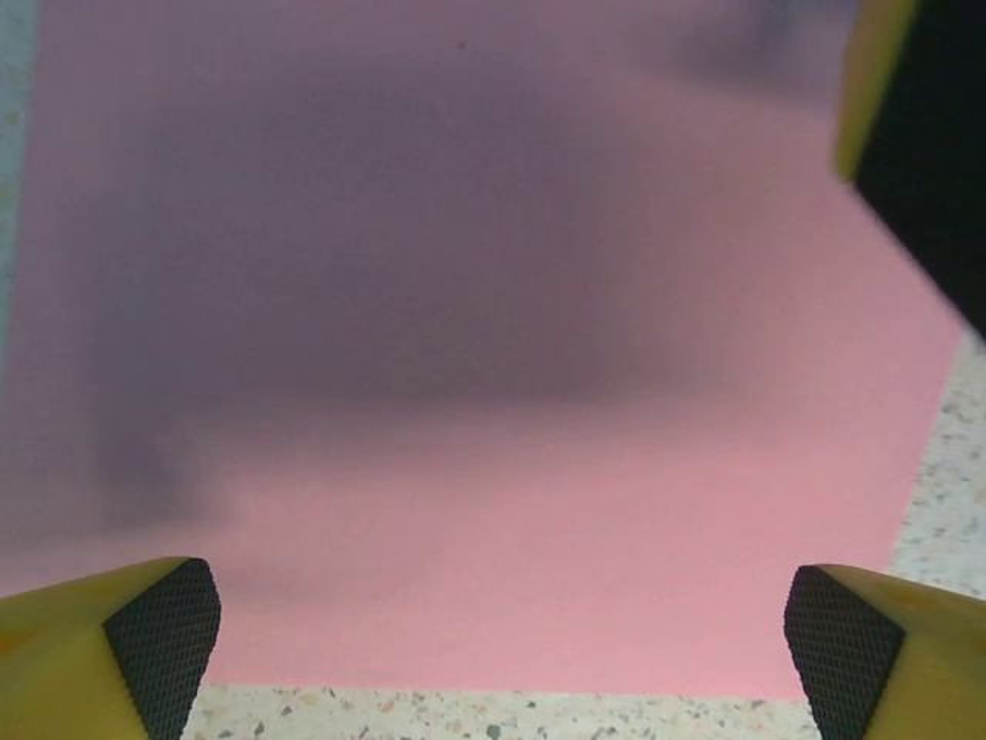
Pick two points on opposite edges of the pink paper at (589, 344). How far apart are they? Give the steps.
Physical size ≈ 19.1 cm
Endpoints: (12, 330), (951, 353)
Size in pixels = √((951 − 12)² + (353 − 330)²) = 939 px
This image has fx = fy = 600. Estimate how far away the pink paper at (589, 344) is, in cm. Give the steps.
Distance from the camera = focal length × physical size ÷ size in pixels = 600 × 19.1 ÷ 939 = 12.2 cm
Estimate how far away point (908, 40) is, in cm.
7.3
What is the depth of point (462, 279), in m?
0.111
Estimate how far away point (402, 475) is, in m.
0.115
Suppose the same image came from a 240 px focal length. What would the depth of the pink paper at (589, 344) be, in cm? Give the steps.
Distance from the camera = focal length × physical size ÷ size in pixels = 240 × 19.1 ÷ 939 = 4.9 cm
